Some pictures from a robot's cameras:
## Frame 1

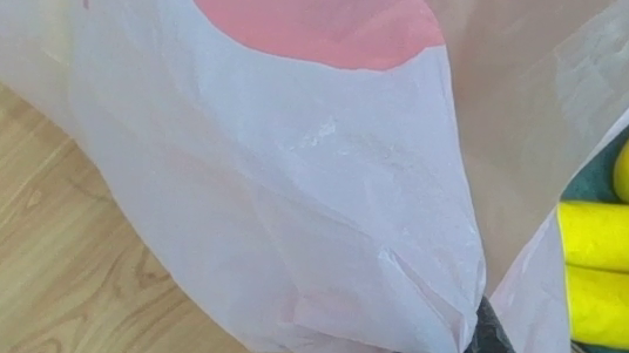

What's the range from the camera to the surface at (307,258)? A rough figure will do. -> 13 cm
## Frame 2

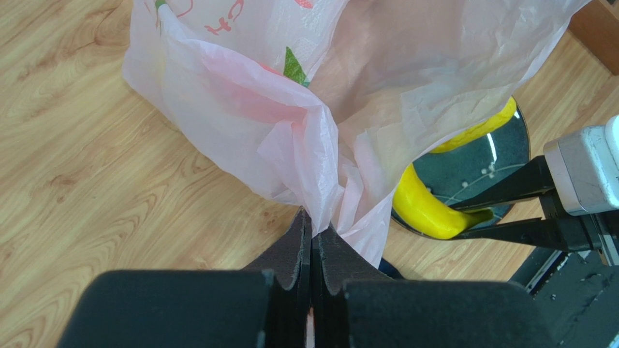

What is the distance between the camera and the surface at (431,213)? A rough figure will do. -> 29 cm
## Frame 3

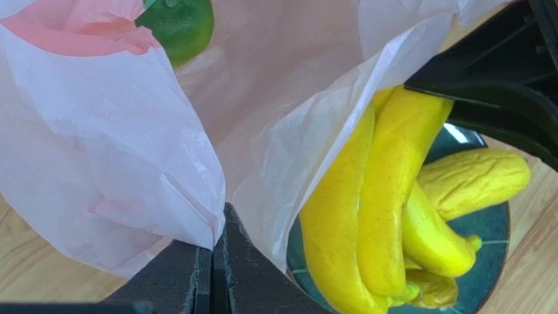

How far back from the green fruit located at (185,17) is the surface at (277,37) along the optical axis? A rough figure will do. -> 7 cm
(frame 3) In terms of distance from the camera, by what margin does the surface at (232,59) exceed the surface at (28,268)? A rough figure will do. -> 8 cm
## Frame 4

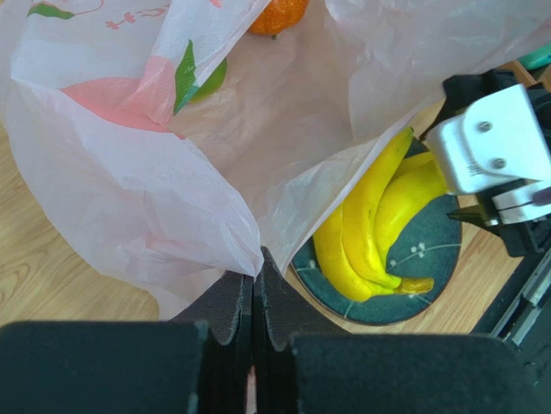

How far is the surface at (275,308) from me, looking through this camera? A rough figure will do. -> 9 cm
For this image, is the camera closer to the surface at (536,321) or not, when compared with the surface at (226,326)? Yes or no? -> no
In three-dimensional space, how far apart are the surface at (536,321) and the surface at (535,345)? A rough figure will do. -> 3 cm
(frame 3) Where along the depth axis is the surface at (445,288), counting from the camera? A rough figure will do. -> 38 cm
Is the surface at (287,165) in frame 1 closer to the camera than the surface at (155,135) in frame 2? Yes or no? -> yes
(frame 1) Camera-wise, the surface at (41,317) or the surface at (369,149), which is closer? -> the surface at (369,149)
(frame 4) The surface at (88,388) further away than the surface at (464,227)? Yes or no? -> no
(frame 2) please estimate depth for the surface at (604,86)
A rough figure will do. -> 42 cm
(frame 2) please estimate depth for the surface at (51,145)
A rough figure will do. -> 34 cm
